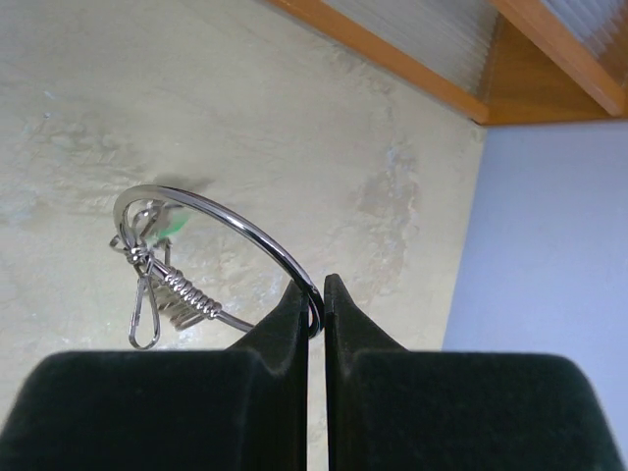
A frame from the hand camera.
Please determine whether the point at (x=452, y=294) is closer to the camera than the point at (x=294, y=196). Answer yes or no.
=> no
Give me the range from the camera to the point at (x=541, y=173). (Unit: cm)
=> 46.9 cm
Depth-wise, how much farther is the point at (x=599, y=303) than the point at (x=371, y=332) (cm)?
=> 32.3 cm
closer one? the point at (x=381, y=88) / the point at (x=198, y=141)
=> the point at (x=198, y=141)
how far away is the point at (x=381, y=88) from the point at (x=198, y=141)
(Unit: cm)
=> 19.3 cm
